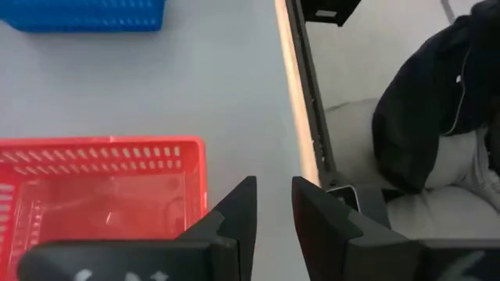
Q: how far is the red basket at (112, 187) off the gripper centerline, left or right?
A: Left: 12.3 centimetres
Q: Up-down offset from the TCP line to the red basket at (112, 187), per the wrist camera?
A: Down: 4.7 centimetres
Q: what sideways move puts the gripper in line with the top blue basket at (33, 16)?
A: Left: 19.1 centimetres
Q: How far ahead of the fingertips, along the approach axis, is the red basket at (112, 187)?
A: 8.1 centimetres
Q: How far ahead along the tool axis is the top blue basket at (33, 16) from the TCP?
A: 13.3 centimetres
